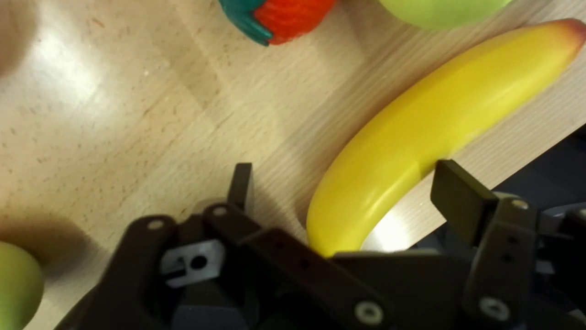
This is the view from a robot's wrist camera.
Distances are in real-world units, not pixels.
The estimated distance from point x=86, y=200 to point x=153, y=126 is 6.4 cm.
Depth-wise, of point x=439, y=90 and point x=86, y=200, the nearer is point x=439, y=90.
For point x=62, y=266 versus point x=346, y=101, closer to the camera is point x=346, y=101.
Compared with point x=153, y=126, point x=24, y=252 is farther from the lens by 2.6 cm.
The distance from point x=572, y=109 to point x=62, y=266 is 32.0 cm.
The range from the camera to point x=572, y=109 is 18.8 cm.
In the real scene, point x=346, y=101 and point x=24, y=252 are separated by 20.4 cm, point to point.
